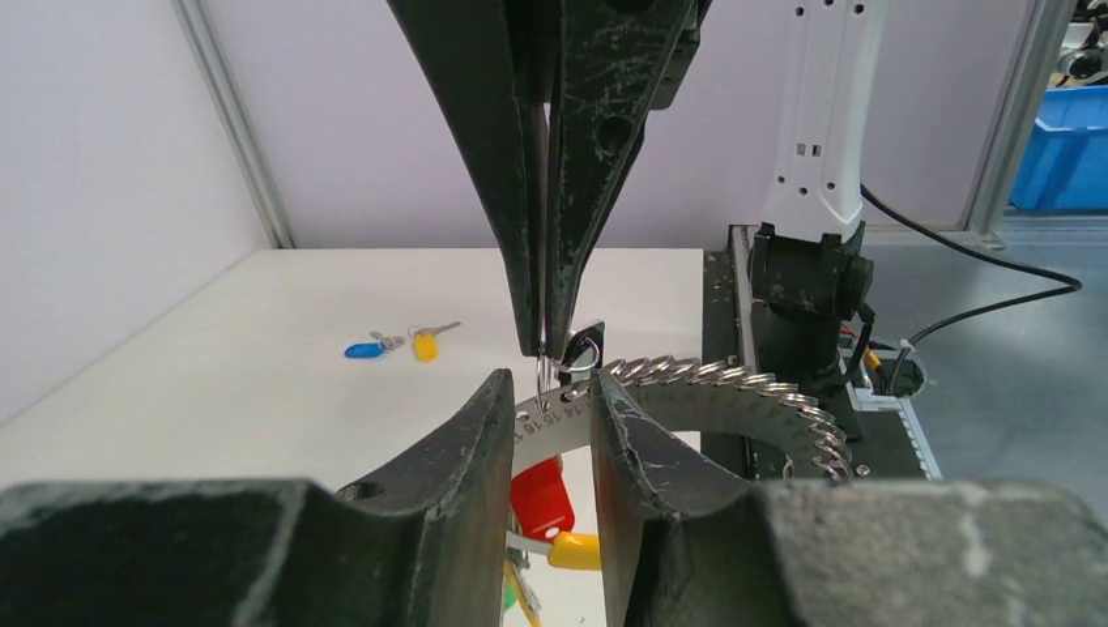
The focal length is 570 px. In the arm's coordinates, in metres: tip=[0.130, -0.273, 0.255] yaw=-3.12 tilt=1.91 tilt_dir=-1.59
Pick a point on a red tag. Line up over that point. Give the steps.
Red tag: at (542, 494)
Where the gripper would land: (550, 383)
Gap right in the image ~ -0.012 m
Gap up in the image ~ 0.023 m, ignoring height (the point only appears below the landing spot because of the viewpoint)
Image right, in the arm's axes = (cos(yaw), sin(yaw)) = (cos(-3.12), sin(-3.12)) = (-1.000, -0.022)
Image up, in the arm's axes = (-sin(yaw), cos(yaw)) = (0.022, -1.000)
Move = gap right * image right + gap up * image up = -0.012 * (-1.000, -0.022) + 0.023 * (0.022, -1.000) = (0.013, -0.023) m
Target = tip + move = (0.130, -0.273) + (0.013, -0.023) = (0.143, -0.296) m
Length of the move = sqrt(0.013**2 + (-0.023)**2) = 0.026 m
Already lined up (within 0.02 m)? 0.026 >= 0.02, so no
